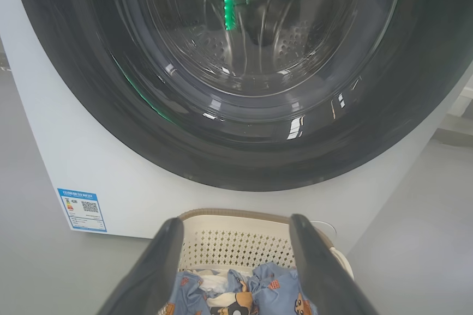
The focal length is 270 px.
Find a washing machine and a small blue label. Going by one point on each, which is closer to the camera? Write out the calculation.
Washing machine: at (245, 97), depth: about 39.1 cm
Small blue label: at (81, 202), depth: about 48.2 cm
Comparison: 39.1 < 48.2
Answer: washing machine
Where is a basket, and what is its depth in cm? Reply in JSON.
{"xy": [235, 239], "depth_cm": 52.6}
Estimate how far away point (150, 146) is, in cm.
36.9
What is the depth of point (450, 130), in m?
1.251
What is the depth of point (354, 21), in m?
0.323
